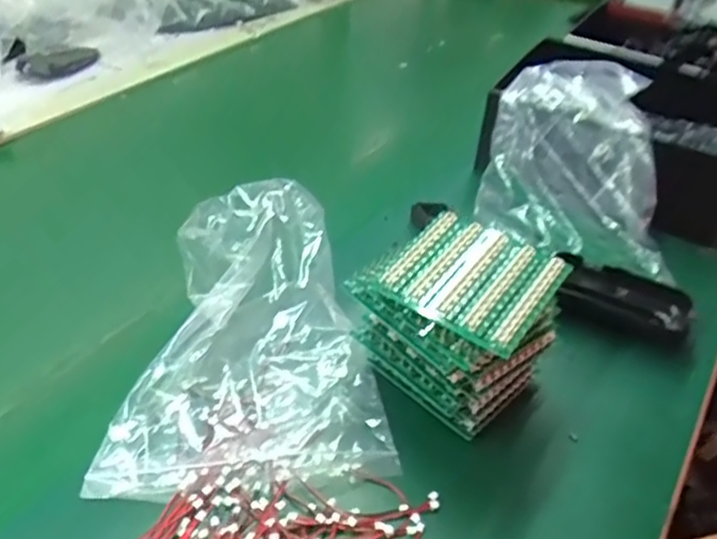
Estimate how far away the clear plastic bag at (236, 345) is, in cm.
42.7
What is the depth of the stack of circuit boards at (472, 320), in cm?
40.1
